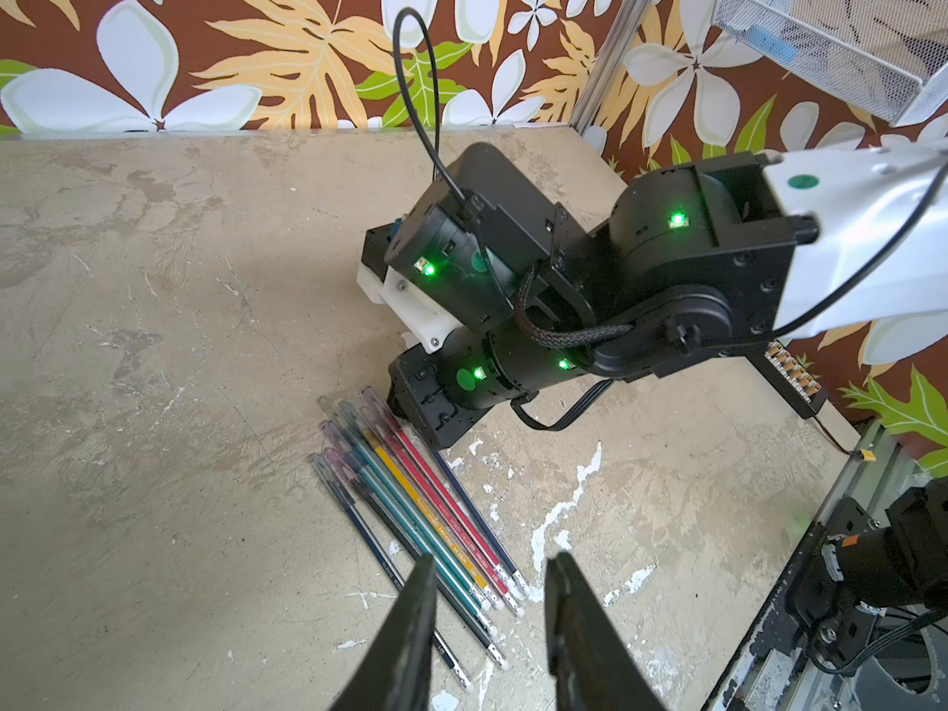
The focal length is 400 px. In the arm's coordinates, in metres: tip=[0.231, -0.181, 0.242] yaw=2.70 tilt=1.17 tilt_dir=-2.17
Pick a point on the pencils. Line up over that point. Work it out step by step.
Pencils: at (422, 506)
Spot straight below the gripper: (378, 649)
Offset right in the image ≈ 0.018 m
Offset up in the image ≈ 0.088 m
Image right, in the arm's axes = (cos(yaw), sin(yaw)) = (cos(2.70), sin(2.70)) = (-0.904, 0.427)
Image up, in the arm's axes = (-sin(yaw), cos(yaw)) = (-0.427, -0.904)
Move = offset right * image right + offset up * image up = 0.018 * (-0.904, 0.427) + 0.088 * (-0.427, -0.904) = (-0.054, -0.072) m
Goal = tip + move = (0.231, -0.181) + (-0.054, -0.072) = (0.177, -0.253) m
Distance to move = sqrt((-0.054)^2 + (-0.072)^2) = 0.090 m
Already lined up (within 0.02 m)? 0.090 >= 0.02, so no
